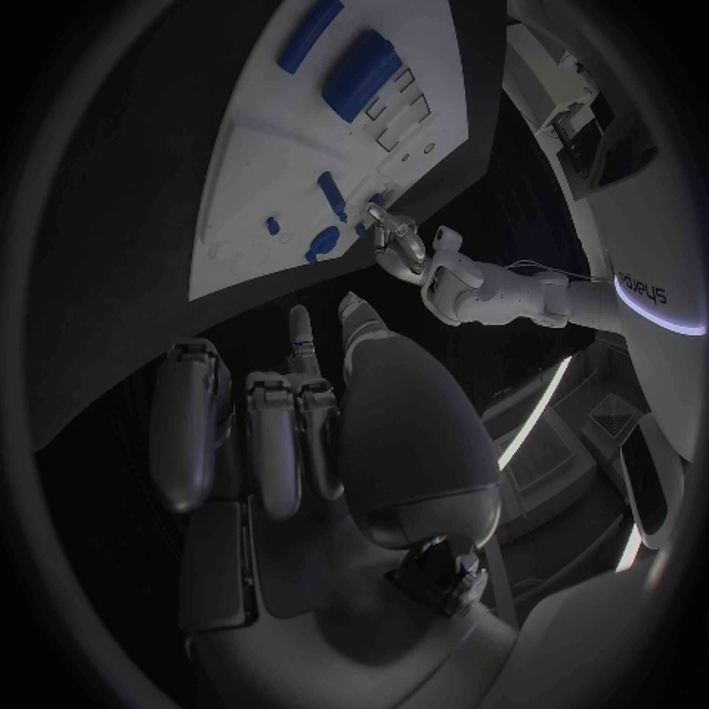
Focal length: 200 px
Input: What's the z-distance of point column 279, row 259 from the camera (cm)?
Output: 29.6 cm
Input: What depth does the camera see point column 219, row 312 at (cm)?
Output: 31.1 cm
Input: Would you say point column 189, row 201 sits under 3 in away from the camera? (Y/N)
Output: N
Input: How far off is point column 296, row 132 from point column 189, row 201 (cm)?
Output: 10.3 cm
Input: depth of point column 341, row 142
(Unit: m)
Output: 0.147 m
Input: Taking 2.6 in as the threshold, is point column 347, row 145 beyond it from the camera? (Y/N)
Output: Y
